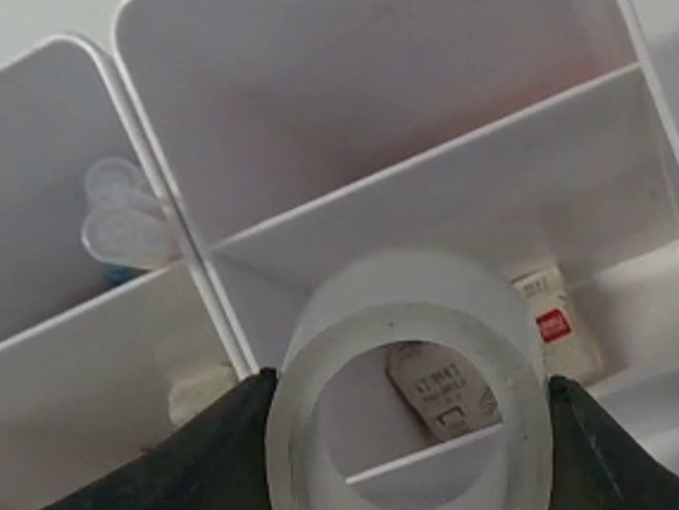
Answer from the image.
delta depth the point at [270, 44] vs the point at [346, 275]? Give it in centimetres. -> 6.7
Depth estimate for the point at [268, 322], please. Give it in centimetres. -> 20.2
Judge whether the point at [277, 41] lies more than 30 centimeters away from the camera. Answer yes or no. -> no
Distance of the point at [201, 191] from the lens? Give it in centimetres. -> 19.7
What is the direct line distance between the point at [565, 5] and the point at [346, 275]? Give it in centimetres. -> 11.1
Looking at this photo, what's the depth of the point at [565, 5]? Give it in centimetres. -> 21.9
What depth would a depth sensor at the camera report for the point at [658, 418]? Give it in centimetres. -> 21.9
